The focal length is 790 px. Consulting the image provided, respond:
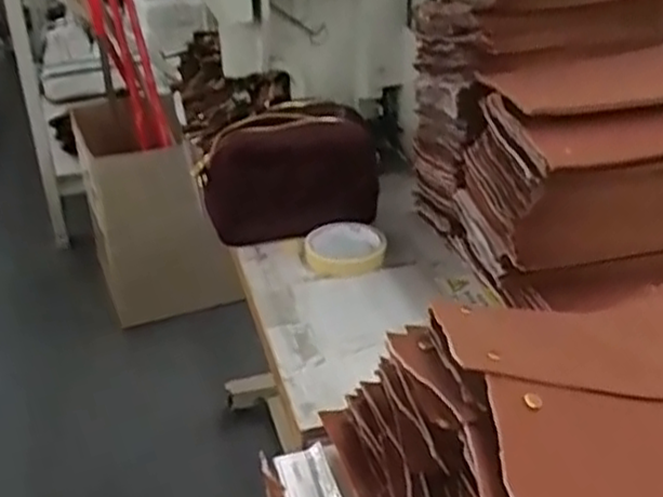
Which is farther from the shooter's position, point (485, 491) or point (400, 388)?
point (400, 388)

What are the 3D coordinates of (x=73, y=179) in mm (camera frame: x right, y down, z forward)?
(-572, -152, 1753)

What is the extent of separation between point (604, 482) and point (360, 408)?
8.18 inches

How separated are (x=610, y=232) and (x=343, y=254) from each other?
27.2 centimetres

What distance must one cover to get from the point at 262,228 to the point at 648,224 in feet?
1.328

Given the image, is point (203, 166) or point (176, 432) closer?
point (203, 166)

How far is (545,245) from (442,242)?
179 mm

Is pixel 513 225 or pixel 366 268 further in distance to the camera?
pixel 366 268

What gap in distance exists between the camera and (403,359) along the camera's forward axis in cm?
53.2

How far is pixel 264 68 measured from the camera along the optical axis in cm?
97.1

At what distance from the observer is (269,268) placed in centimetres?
82.4

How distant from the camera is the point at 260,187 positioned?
872 millimetres

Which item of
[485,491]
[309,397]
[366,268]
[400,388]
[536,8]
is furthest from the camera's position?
[366,268]

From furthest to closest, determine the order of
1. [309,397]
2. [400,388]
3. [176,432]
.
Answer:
1. [176,432]
2. [309,397]
3. [400,388]

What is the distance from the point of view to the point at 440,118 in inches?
32.07

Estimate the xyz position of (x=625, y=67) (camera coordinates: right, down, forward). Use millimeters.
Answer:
(267, -164, 711)

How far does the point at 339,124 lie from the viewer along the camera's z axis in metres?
0.875

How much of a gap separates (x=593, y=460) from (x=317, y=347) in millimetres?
328

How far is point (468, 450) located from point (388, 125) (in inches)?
25.83

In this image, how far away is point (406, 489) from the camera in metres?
0.493

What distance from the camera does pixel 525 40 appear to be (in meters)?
0.764

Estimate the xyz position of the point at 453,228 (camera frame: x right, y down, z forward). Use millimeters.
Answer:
(129, -21, 833)

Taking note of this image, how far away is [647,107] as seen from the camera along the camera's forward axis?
68.3cm
